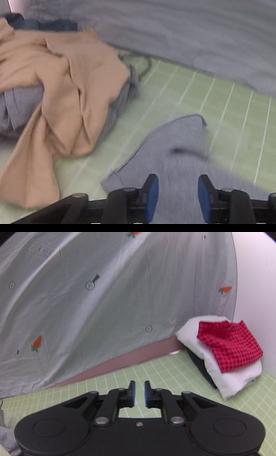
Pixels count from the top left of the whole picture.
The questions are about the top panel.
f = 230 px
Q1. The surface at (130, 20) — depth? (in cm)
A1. 47.2

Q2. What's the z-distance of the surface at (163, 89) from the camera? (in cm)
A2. 40.6

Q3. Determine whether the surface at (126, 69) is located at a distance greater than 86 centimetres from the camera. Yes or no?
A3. No

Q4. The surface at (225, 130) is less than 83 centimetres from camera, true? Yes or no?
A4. Yes

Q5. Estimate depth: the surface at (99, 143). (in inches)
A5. 13.3

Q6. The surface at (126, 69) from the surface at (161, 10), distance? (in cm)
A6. 15.5

